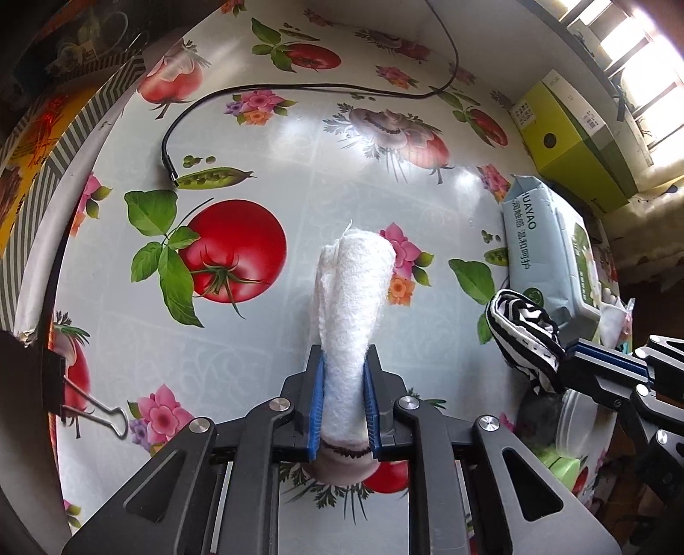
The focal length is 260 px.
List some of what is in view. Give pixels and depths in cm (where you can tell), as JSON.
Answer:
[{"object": "rolled white towel", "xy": [353, 299], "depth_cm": 11.5}, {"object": "binder clip", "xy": [86, 410]}, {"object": "black cable", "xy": [273, 87]}]

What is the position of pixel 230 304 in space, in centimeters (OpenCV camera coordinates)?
(-6.4, 1.0, 14.3)

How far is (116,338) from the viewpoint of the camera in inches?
4.65

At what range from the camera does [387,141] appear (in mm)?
202

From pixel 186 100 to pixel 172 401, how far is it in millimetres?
237

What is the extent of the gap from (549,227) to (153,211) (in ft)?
0.978

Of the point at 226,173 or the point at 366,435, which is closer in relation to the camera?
the point at 366,435

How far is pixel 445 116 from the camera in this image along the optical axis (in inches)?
9.52

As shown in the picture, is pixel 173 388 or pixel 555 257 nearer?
pixel 173 388

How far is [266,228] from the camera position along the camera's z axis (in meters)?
0.159

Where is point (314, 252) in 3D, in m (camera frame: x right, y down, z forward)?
(-0.016, -0.021, 0.163)

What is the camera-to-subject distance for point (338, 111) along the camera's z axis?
0.651 feet

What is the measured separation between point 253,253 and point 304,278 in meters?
0.035

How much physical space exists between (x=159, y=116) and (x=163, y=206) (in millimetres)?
92

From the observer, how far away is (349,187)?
18.0 cm

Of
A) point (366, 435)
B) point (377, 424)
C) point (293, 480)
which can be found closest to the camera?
point (377, 424)

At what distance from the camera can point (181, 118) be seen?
0.156 metres

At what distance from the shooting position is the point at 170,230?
0.142 meters
